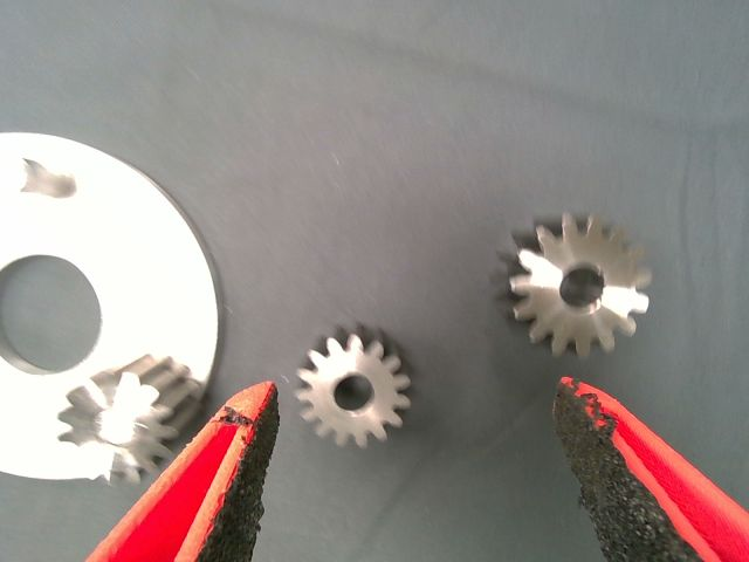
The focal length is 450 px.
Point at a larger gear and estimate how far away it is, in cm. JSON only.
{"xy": [593, 252], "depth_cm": 15.0}
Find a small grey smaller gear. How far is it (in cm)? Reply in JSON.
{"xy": [131, 409], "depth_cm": 15.1}
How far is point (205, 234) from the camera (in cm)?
17.4
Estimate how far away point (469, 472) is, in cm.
18.4
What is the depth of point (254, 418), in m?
0.078
